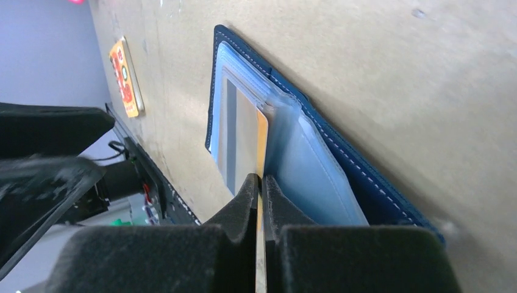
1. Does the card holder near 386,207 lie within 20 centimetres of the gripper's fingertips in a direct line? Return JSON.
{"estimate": true}
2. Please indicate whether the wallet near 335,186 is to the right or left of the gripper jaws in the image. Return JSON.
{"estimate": "right"}
